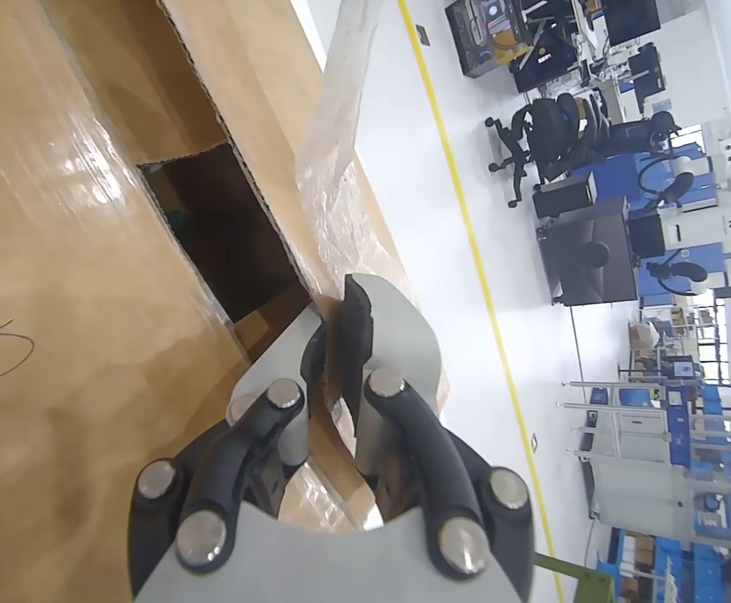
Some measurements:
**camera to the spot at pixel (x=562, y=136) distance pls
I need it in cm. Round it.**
247

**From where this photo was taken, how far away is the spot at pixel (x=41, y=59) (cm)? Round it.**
8

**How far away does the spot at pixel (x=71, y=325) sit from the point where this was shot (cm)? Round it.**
9

